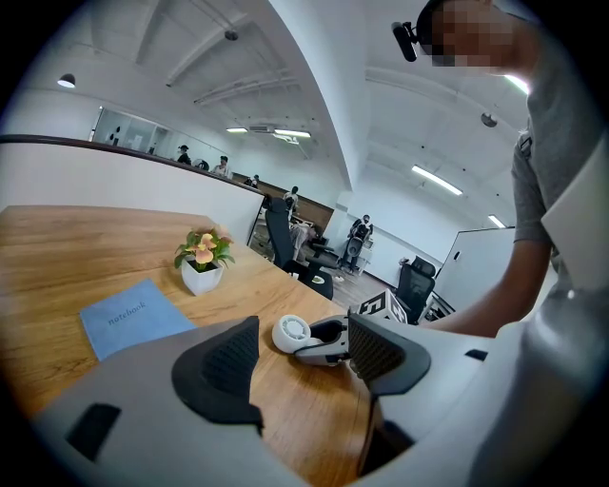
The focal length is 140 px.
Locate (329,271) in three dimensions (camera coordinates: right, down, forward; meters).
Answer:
(0.582, 0.604, 3.181)

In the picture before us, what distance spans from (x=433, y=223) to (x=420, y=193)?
94.3cm

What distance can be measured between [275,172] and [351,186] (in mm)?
2836

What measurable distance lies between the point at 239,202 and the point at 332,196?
13.030ft

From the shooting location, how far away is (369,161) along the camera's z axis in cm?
362.0

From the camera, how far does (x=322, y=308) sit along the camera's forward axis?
0.430 meters

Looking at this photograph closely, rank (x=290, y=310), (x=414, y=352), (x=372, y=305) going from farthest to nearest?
(x=290, y=310)
(x=372, y=305)
(x=414, y=352)

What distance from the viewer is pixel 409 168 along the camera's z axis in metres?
3.069

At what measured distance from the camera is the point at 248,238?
1.219m

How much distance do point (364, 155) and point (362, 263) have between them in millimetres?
3031

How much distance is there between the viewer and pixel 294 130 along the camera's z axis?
324.9 cm

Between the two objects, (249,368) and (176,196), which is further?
(176,196)

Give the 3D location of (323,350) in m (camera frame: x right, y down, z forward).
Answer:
(0.032, 0.177, 0.207)

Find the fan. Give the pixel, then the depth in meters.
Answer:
[290, 332], 0.239 meters

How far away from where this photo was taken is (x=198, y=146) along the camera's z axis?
4.246 metres

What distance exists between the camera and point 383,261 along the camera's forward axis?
12.835 feet

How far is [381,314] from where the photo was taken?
0.571ft

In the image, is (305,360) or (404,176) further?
(404,176)
